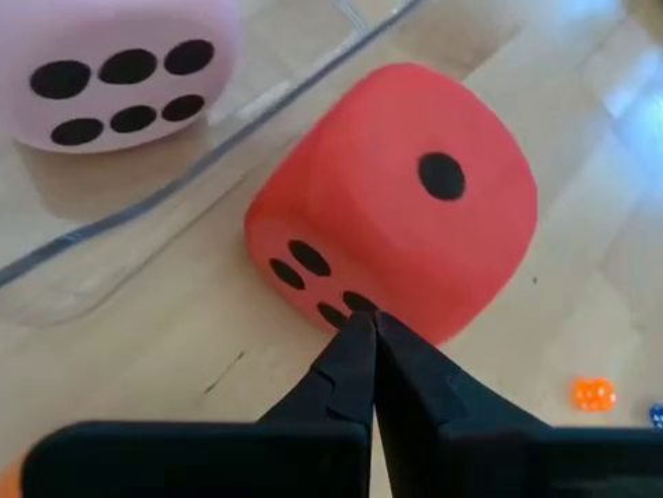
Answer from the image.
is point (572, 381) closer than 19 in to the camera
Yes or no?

Yes.

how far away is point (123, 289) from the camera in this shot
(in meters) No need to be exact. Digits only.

0.19

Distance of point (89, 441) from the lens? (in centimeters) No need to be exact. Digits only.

4

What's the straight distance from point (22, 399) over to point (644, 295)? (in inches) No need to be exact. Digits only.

14

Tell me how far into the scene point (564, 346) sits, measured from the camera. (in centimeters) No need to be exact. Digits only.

27

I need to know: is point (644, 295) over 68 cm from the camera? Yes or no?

No.

